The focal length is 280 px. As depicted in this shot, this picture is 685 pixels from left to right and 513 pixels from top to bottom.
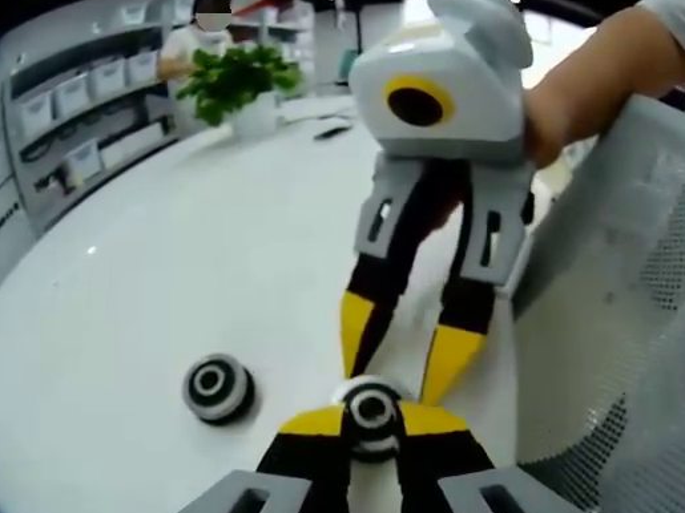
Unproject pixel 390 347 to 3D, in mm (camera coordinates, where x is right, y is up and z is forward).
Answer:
(29, -56, 165)

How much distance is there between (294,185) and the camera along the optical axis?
0.39m

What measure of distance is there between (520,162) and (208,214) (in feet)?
1.18

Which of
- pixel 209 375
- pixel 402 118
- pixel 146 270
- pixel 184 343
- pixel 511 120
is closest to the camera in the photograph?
pixel 511 120

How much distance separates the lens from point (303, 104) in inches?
52.53

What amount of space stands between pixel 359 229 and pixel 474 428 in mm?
125

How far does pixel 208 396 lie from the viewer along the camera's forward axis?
12.6 cm

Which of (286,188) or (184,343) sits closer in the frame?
(184,343)

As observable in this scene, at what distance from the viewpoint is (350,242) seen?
0.26m

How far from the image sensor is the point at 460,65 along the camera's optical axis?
7.1 centimetres

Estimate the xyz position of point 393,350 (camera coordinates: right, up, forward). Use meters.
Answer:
(0.030, -0.057, 0.163)

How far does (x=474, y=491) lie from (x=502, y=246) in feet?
0.31

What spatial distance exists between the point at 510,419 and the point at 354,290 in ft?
0.37

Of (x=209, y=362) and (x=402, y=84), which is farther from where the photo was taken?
(x=209, y=362)

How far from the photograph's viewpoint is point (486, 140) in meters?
0.10

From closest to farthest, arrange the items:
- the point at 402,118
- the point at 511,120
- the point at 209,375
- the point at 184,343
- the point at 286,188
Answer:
1. the point at 511,120
2. the point at 402,118
3. the point at 209,375
4. the point at 184,343
5. the point at 286,188

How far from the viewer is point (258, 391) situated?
14.8cm

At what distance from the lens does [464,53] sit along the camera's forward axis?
0.224 feet

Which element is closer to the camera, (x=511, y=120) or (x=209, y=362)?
(x=511, y=120)

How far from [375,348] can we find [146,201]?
54.3 centimetres

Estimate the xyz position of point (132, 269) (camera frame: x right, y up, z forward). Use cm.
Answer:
(-25.3, -1.0, 27.1)

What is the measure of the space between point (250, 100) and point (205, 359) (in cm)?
70.7

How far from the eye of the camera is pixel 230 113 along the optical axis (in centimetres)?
67.4
